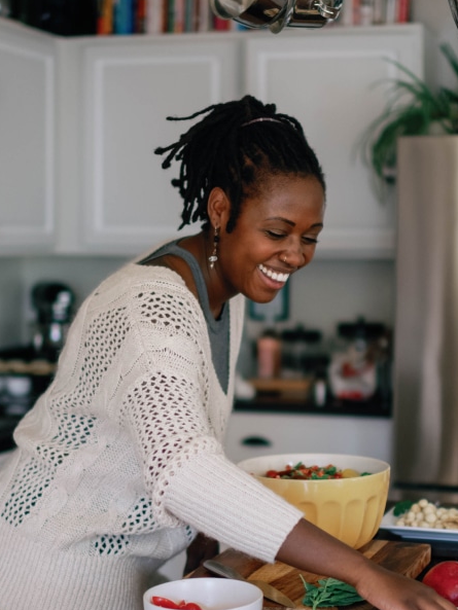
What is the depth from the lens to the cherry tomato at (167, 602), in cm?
129.6
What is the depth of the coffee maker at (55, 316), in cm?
412.5
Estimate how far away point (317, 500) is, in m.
1.592
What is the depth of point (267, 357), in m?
3.961
